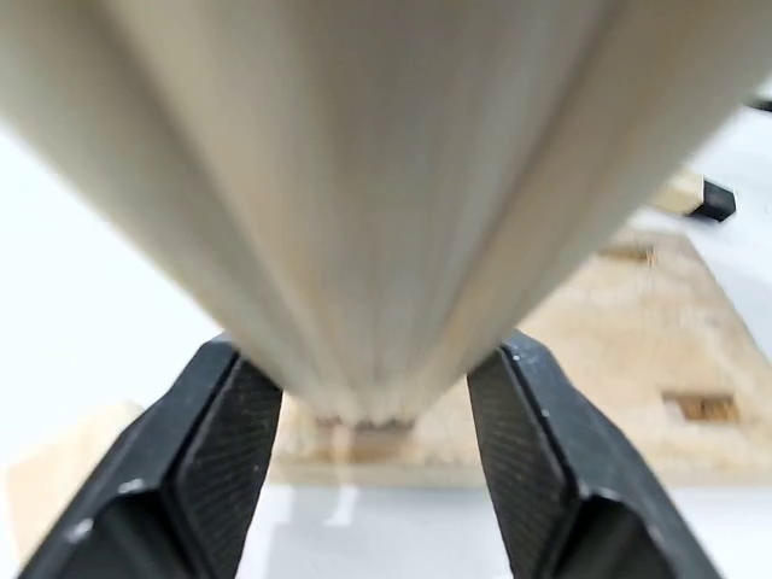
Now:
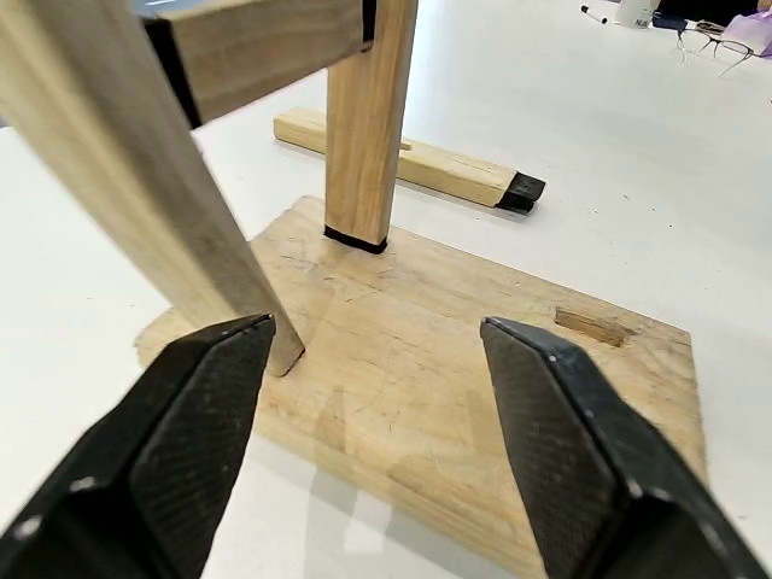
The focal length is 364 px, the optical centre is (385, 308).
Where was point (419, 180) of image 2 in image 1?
hidden
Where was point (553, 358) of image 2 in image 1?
on the gripper
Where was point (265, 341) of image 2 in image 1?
on the gripper
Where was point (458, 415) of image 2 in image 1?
hidden
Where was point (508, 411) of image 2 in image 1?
on the gripper
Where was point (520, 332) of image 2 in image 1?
on the gripper
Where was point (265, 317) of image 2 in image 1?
on the gripper
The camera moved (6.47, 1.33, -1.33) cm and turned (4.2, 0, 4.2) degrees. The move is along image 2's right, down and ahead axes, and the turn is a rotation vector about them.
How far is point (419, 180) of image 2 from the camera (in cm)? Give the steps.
Match in image 1: hidden, so can't triangulate
Depth ≈ 30.9 cm
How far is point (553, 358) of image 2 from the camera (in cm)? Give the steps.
Match in image 1: it moves with the camera, so can't triangulate
Depth ≈ 6.8 cm
